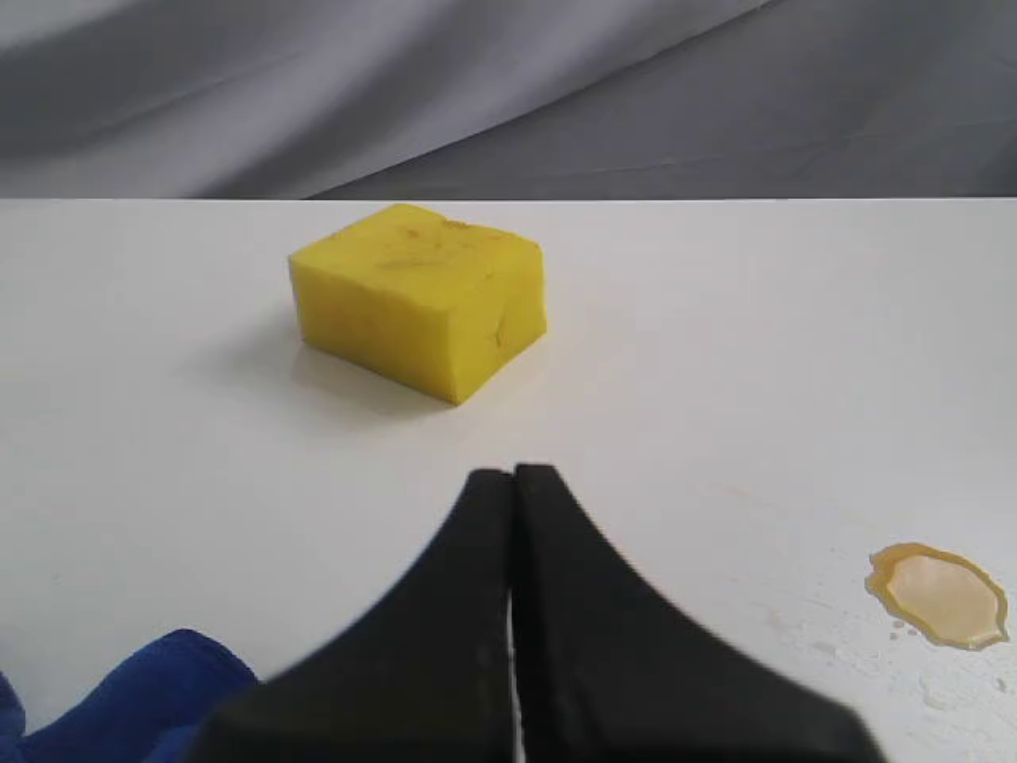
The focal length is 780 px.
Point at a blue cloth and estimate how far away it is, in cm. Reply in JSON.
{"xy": [143, 700], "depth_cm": 25.2}
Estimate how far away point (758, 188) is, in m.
1.197
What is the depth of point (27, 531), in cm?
37.0
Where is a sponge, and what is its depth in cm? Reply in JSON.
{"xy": [418, 296], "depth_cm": 42.0}
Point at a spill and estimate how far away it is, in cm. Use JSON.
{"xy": [941, 595], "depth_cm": 32.4}
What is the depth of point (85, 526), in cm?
37.1
